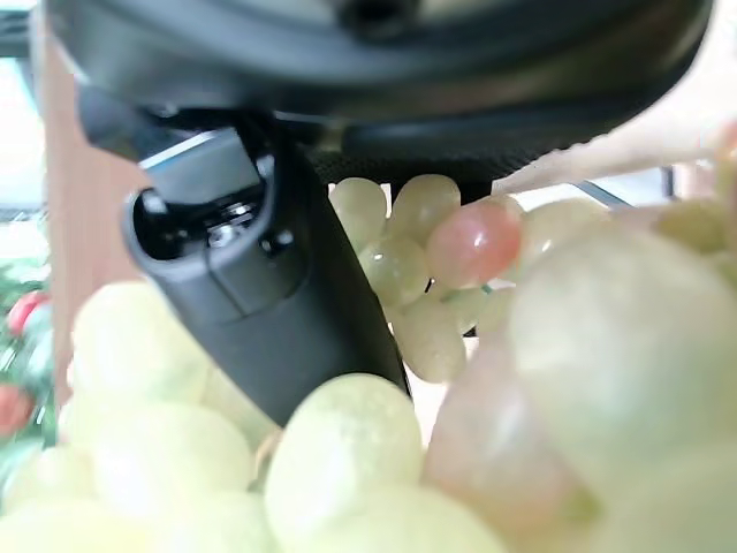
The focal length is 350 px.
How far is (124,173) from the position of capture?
0.19 m

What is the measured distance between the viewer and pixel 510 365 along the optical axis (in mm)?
69

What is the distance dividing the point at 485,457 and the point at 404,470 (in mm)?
16

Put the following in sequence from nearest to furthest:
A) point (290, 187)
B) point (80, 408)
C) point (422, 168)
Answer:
point (290, 187)
point (80, 408)
point (422, 168)

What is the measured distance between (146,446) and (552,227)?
0.11m

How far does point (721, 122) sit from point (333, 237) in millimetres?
143

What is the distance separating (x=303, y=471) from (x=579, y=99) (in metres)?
0.07

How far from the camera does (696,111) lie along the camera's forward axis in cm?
11.6

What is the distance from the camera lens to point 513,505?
0.07m

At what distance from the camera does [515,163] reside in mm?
93

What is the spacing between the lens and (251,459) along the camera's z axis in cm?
7.5

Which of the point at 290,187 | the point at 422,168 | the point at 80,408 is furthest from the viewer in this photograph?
the point at 422,168

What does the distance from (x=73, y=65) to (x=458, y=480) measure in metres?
0.09

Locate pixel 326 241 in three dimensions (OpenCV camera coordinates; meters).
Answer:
(-0.007, -0.008, 0.062)

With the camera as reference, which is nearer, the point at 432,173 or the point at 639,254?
the point at 639,254

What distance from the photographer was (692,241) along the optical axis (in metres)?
0.08

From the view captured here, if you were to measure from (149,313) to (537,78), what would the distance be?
0.265 feet

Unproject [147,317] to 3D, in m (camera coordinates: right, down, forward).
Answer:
(-0.046, 0.007, 0.073)

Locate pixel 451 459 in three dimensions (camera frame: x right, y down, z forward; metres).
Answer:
(0.018, 0.036, 0.072)

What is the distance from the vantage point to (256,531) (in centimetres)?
6.3

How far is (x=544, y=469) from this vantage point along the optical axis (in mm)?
64

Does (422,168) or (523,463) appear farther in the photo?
(422,168)
